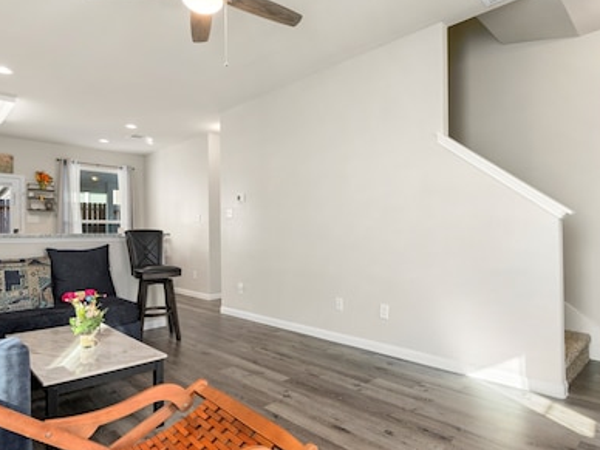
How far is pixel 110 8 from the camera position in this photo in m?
2.79

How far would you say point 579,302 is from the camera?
3321 mm

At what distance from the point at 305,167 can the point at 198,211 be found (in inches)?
120

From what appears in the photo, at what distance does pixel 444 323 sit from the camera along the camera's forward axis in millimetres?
3025

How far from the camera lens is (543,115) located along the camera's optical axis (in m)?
3.46

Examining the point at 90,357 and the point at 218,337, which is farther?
the point at 218,337

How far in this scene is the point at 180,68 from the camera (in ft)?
12.6

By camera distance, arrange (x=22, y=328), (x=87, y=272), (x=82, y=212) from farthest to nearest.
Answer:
(x=82, y=212) > (x=87, y=272) > (x=22, y=328)

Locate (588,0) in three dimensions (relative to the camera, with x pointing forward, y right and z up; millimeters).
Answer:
(2784, 1972, 1533)

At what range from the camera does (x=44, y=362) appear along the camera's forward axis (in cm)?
203

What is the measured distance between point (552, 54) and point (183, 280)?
5.93m

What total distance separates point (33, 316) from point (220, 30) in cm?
263

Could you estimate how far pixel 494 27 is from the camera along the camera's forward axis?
333cm

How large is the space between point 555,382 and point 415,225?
141cm

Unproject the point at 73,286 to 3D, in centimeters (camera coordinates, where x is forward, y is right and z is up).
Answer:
(338, -199, -54)

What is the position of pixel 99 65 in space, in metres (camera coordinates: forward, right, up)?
(3.73, -1.91, 1.51)

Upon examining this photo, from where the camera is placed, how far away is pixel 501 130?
12.1ft

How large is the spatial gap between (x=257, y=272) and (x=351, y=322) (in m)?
1.40

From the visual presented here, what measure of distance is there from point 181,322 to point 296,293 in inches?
56.9

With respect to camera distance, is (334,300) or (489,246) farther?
(334,300)

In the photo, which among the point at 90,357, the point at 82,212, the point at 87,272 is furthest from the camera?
the point at 82,212

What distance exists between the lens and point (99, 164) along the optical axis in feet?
24.1

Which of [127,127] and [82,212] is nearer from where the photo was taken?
[127,127]
